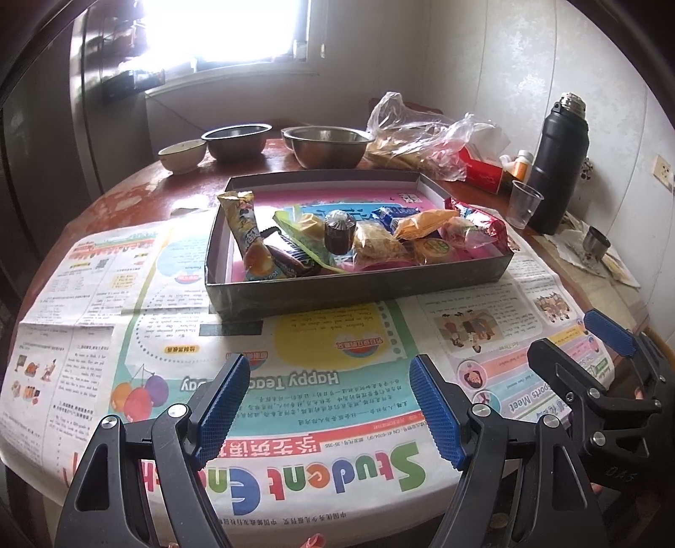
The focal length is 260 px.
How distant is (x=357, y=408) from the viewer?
0.510 ft

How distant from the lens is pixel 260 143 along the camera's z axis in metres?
0.50

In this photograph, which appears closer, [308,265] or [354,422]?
[354,422]

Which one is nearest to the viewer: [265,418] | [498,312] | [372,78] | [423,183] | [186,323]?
[265,418]

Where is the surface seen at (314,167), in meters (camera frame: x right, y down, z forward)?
(-0.033, -0.221, 0.437)

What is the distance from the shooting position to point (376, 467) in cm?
12.7

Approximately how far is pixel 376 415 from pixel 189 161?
1.810ft

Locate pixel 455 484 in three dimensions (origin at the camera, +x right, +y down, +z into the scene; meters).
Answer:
(0.077, 0.123, 0.116)

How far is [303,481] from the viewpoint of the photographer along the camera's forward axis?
11.8cm

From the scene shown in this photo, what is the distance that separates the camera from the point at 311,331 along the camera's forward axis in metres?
0.20

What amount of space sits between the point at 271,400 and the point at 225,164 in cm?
51.8

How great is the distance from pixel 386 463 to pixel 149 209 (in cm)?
45.8

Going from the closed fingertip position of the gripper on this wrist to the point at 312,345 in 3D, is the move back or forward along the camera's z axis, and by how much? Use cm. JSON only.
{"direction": "forward", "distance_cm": 5.8}

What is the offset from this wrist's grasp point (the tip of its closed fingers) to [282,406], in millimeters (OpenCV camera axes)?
(-31, 41, 22)

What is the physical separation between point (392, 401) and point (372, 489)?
6.2 centimetres

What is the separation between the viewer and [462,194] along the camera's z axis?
44.7 centimetres

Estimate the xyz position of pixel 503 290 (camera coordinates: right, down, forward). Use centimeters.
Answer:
(19.2, 0.2, 24.8)

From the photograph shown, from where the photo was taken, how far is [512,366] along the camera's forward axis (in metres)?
0.18

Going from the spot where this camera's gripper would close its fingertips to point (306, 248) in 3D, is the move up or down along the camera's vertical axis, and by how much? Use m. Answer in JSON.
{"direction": "up", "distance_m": 0.065}

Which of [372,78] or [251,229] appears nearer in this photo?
[251,229]

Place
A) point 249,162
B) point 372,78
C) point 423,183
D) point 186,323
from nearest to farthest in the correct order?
point 186,323 → point 423,183 → point 249,162 → point 372,78

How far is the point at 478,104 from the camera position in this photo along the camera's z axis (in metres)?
0.82

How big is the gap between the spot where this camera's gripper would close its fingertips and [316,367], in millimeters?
50

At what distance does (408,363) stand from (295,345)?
3.31 inches

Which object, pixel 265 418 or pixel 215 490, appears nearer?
pixel 215 490

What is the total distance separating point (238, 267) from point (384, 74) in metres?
1.48

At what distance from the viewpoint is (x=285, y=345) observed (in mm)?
186
